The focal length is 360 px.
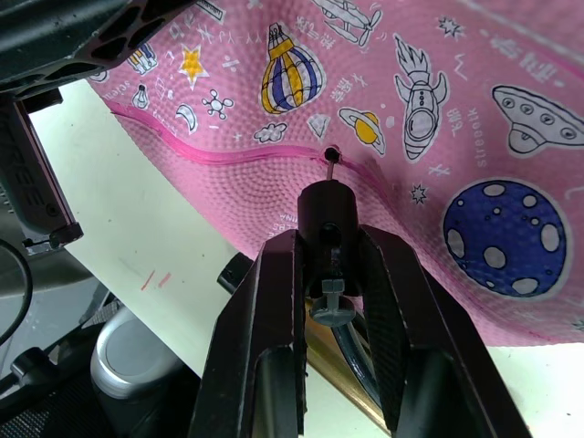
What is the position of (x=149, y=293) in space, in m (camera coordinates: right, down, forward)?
(-0.102, 0.055, 0.254)

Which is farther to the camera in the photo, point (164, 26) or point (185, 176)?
point (185, 176)

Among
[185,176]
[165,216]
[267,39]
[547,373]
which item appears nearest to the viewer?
[267,39]

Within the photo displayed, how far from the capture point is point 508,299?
8.6 cm

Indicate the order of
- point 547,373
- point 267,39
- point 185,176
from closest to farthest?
point 267,39 < point 185,176 < point 547,373

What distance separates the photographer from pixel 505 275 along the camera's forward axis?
0.084 meters

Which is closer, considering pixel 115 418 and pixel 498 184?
pixel 498 184

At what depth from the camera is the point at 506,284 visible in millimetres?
85

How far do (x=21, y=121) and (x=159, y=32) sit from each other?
0.045m

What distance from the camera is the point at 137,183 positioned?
0.236 m

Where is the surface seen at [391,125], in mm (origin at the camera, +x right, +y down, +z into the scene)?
(27, -25, 99)

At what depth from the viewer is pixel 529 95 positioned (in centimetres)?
6.5

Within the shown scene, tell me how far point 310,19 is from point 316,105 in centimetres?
2.4

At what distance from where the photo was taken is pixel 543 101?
0.064 m

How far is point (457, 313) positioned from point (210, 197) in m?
0.084

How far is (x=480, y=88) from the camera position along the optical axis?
71mm

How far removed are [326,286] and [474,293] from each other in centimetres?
4.0

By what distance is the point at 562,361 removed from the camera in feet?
0.559

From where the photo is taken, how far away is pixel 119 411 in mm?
365

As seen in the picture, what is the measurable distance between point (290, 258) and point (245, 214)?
0.157 feet

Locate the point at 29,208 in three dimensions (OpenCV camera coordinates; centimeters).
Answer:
(-7.1, -0.2, 9.5)

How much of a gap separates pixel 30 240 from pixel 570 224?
13.0cm

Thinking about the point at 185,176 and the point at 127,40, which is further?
the point at 185,176
